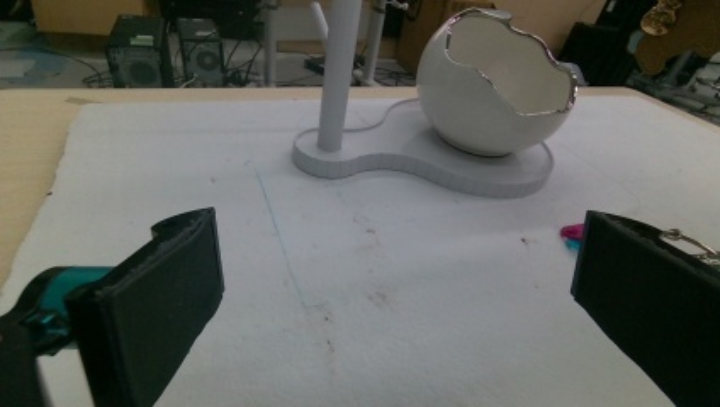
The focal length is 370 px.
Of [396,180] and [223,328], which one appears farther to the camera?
[396,180]

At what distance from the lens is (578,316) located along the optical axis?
0.732ft

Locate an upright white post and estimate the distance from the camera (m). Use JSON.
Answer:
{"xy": [340, 72], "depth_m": 0.259}

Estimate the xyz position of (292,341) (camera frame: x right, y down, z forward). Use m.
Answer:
(-0.033, 0.069, 0.183)

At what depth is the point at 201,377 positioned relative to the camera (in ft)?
0.54

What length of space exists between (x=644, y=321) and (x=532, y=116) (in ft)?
0.79

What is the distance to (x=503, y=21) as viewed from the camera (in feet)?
1.06

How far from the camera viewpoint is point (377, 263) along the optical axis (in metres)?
0.23

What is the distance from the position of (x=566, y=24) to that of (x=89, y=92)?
3127 mm

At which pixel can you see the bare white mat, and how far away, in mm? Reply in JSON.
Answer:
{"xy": [382, 255], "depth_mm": 238}

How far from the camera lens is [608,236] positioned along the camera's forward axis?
0.07 metres

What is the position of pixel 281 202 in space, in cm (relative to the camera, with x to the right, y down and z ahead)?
(-5.6, -0.1, 26.2)

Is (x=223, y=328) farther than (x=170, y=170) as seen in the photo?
No

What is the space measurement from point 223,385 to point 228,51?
230.0cm

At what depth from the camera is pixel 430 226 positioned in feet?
0.88

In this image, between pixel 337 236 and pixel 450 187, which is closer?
pixel 337 236

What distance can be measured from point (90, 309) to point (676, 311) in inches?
3.64

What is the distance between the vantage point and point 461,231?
10.57 inches

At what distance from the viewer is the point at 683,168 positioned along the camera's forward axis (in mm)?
418
